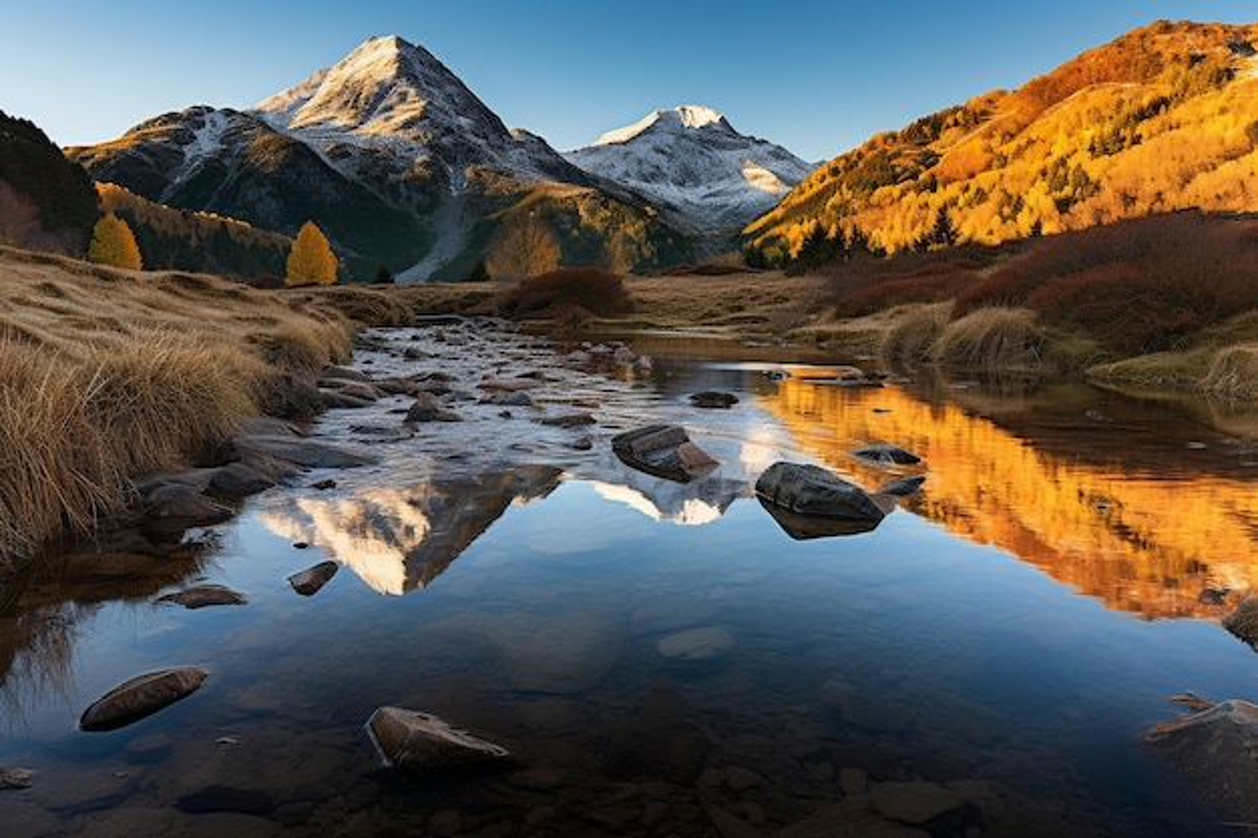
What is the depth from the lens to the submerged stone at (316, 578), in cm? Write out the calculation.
Opposite edges: (290, 588), (339, 566)
Real span across the view ≈ 32.7 cm
Span in the image = √((339 − 290)² + (588 − 566)²) = 54 px
Focal length ≈ 750 px
Distance = focal length × real span ÷ span in the image = 750 × 32.7 ÷ 54 = 454.2 cm
